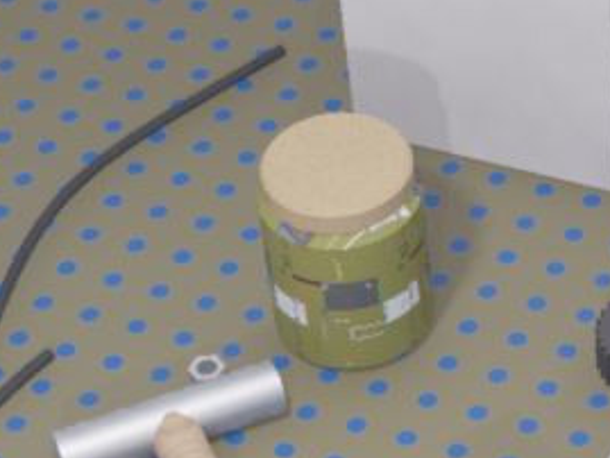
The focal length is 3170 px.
The surface at 343,184 appears at a camera distance of 150 cm.
The depth of the surface at 366,78 is 166 cm.
The surface at 354,366 lies at a distance from the surface at 343,184 of about 10 cm.
The direct distance between the surface at 19,368 and the surface at 366,78 works out to 24 cm.
The actual distance between the surface at 534,123 and the surface at 282,393 is close to 21 cm.
